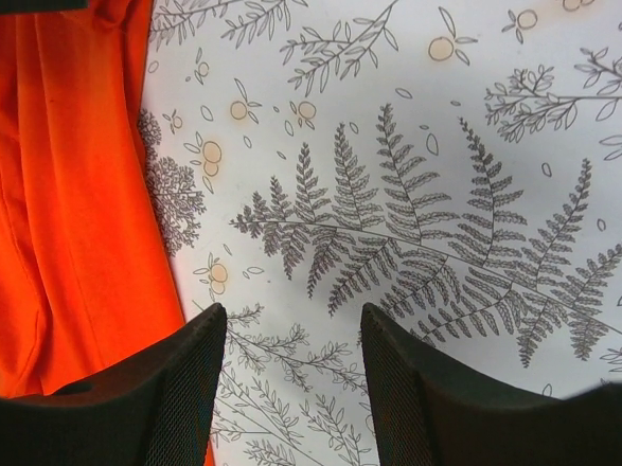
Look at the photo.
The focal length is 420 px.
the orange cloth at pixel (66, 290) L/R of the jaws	left
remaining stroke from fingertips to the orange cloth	0.061 meters
